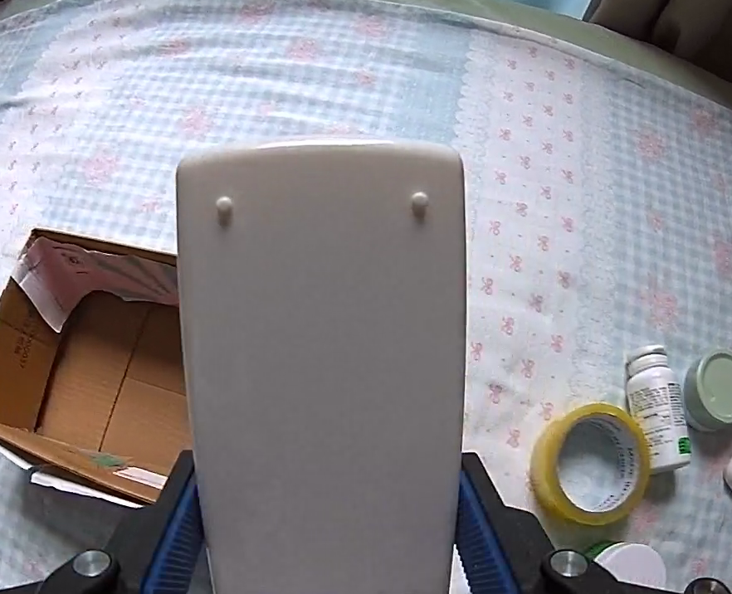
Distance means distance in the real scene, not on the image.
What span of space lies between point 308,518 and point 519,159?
1.533ft

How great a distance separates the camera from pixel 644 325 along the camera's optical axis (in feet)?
1.40

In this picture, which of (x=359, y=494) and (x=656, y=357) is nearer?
(x=359, y=494)

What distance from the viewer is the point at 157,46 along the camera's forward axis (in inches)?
20.96

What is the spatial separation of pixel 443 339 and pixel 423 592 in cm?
5.5

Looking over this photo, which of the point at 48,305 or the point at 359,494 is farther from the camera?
the point at 48,305

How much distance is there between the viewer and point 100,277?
366 millimetres

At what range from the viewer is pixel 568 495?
360 mm

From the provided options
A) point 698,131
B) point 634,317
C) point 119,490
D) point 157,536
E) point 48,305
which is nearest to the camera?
point 157,536

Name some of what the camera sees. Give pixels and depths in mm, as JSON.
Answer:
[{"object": "pill bottle", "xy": [658, 416], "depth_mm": 357}, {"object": "white remote", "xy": [326, 432], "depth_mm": 93}, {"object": "white-lidded jar", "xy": [629, 565], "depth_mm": 303}, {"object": "tape roll", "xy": [592, 463], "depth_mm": 373}]

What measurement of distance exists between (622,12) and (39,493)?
3.068 ft

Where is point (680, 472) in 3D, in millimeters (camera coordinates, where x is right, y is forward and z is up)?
(287, 374, -151)

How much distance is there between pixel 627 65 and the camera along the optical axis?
1.851 feet

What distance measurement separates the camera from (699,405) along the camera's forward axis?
373mm

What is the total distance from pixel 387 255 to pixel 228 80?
0.50 m

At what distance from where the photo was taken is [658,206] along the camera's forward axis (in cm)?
48.1

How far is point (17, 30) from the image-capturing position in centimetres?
55.5

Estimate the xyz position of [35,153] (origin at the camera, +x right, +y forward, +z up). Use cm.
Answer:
(-36.3, 46.4, 16.7)
